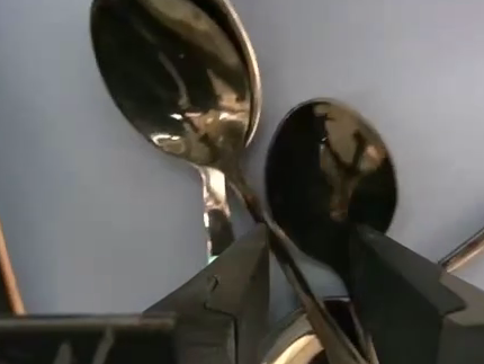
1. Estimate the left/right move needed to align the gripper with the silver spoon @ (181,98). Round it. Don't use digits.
Left: four centimetres
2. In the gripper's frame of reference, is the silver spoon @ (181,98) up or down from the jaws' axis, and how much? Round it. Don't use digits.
Up: four centimetres
